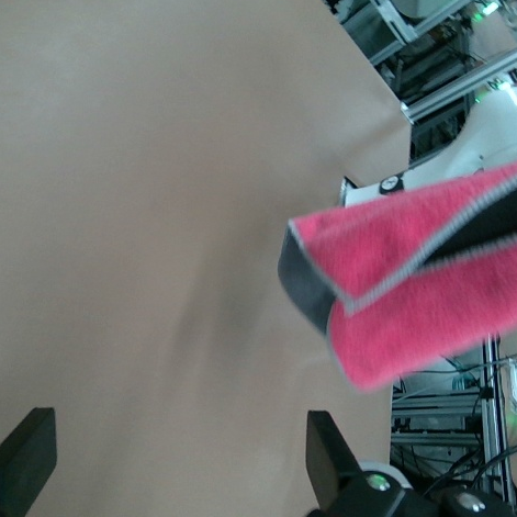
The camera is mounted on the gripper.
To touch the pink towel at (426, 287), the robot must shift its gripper 17 cm to the right, 3 cm up and 14 cm forward.
